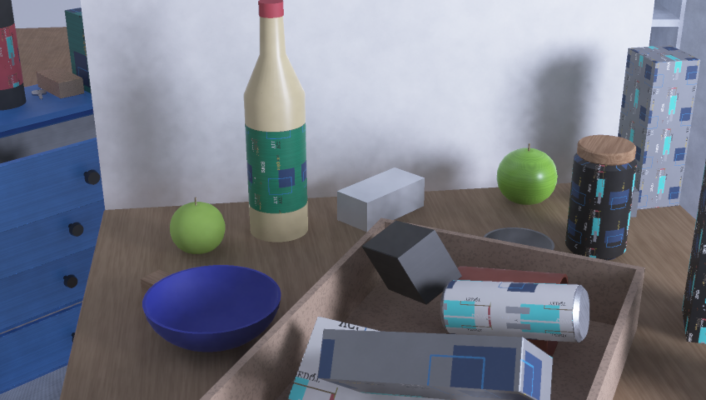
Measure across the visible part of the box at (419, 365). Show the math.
Actual size ≈ 18.8 cm
Opposite edges: (319, 361), (551, 371)
Size in the image = √((551 − 319)² + (371 − 361)²) = 232 px
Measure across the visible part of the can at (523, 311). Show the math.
Actual size ≈ 13.9 cm
Opposite edges: (440, 308), (589, 314)
Size in the image = √((589 − 440)² + (314 − 308)²) = 149 px
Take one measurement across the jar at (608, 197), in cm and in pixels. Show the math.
Actual size ≈ 7.1 cm
Opposite edges: (571, 193), (631, 200)
Size in the image = √((631 − 571)² + (200 − 193)²) = 60 px
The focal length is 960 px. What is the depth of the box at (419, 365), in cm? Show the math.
Depth = focal length × actual size / size in the image = 960 × 18.8 / 232 = 77.8 cm
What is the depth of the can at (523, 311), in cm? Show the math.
Depth = focal length × actual size / size in the image = 960 × 13.9 / 149 = 89.6 cm
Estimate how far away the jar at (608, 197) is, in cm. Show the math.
Depth = focal length × actual size / size in the image = 960 × 7.1 / 60 = 113.6 cm
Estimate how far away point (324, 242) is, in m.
1.225
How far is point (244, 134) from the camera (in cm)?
139.4
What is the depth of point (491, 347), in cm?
72.2
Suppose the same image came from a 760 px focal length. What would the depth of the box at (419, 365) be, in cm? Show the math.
Depth = focal length × actual size / size in the image = 760 × 18.8 / 232 = 61.6 cm
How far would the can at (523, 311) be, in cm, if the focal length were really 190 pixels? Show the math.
Depth = focal length × actual size / size in the image = 190 × 13.9 / 149 = 17.7 cm
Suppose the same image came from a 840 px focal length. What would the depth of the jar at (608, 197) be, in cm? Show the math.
Depth = focal length × actual size / size in the image = 840 × 7.1 / 60 = 99.4 cm
